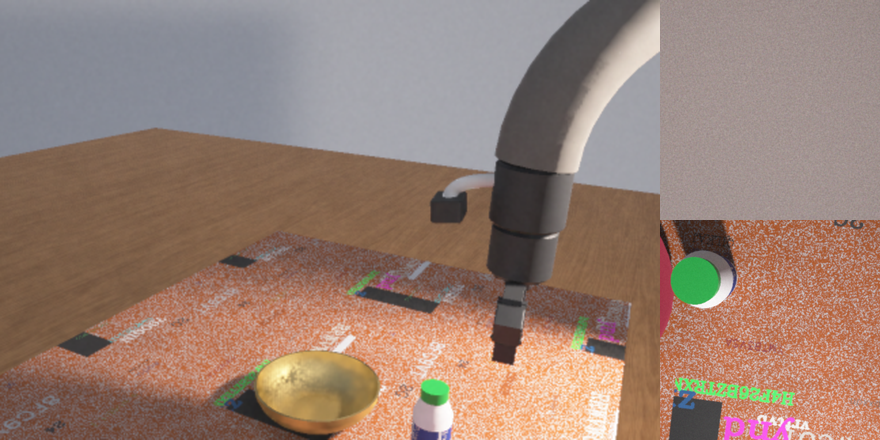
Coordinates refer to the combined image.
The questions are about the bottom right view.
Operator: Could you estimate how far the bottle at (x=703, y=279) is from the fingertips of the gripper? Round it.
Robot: 4 inches
